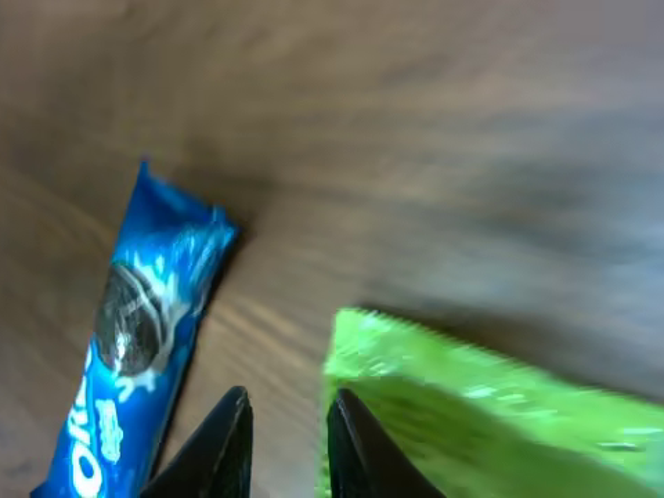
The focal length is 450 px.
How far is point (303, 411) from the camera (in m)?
0.189
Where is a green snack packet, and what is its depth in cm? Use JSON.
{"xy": [505, 433], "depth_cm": 14.1}
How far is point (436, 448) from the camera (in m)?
0.151
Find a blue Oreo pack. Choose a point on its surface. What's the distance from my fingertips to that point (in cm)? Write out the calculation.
Where the fingertips would meet: at (286, 411), depth ≈ 9.5 cm
Blue Oreo pack: at (176, 233), depth ≈ 18.1 cm
Ahead = object depth - fingertip depth = 18.1 - 9.5 = 8.6 cm
Right of the fingertips ≈ -4.5 cm
Down from the fingertips ≈ -4.0 cm
Distance = sqrt(ahead^2 + right^2 + down^2) = sqrt(8.6^2 + (-4.5)^2 + (-4.0)^2) = 10.5 cm
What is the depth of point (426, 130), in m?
0.169
